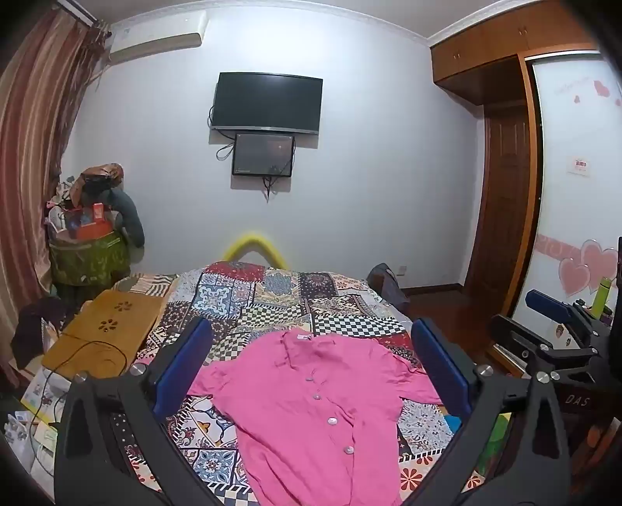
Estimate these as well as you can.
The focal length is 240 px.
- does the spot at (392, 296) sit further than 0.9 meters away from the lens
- yes
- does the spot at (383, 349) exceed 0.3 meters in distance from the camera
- yes
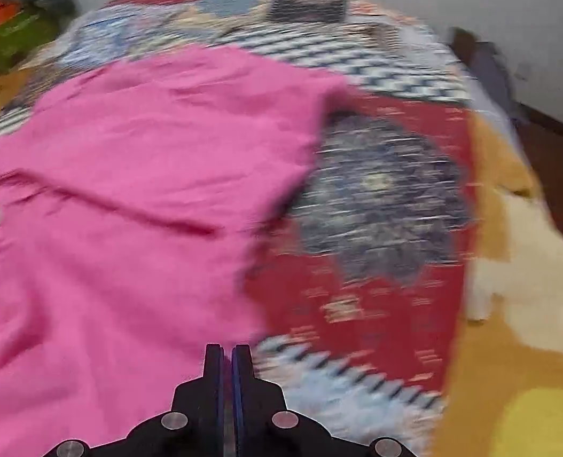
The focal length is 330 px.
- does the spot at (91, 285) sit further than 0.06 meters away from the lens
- yes
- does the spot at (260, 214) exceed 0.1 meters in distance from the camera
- yes
